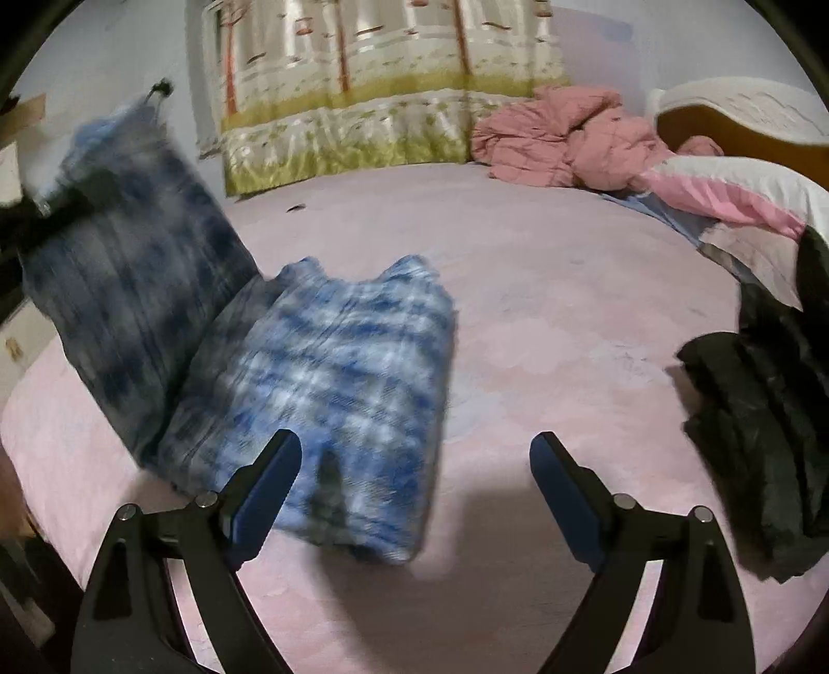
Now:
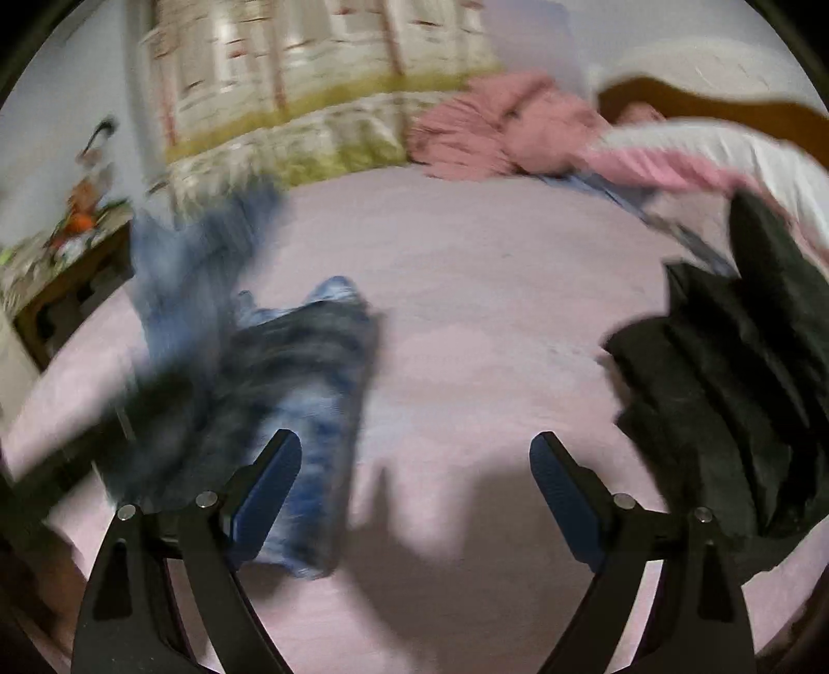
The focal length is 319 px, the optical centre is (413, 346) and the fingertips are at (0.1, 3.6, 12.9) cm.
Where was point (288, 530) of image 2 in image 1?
[383, 507]
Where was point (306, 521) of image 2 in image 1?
[400, 499]
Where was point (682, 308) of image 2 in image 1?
[749, 329]
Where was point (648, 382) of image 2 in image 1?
[725, 390]
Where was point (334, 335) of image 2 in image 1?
[424, 308]
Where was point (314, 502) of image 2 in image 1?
[410, 477]
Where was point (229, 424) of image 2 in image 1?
[310, 382]
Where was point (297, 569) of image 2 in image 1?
[384, 552]
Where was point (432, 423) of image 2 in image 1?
[520, 409]
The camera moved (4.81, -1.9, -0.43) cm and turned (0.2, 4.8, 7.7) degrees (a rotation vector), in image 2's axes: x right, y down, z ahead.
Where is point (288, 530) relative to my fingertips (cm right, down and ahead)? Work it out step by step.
In image 1: (383, 507)
Lens distortion: too large to triangulate
Depth ≈ 13.1 cm
Right of the camera ≈ -6.3 cm
Down from the camera ≈ 9.2 cm
From the fingertips = (right, down, depth) - fingertips = (-6.3, 9.2, 13.1) - (0.1, 3.6, 12.9) = (-6.4, 5.6, 0.2) cm
Between the fingers? no
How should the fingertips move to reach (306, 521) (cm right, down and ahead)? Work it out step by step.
In image 1: (400, 499)
Lens distortion: too large to triangulate
Depth ≈ 14.0 cm
Right of the camera ≈ -5.5 cm
Down from the camera ≈ 9.1 cm
From the fingertips = (right, down, depth) - fingertips = (-5.5, 9.1, 14.0) - (0.1, 3.6, 12.9) = (-5.6, 5.5, 1.1) cm
Between the fingers? no
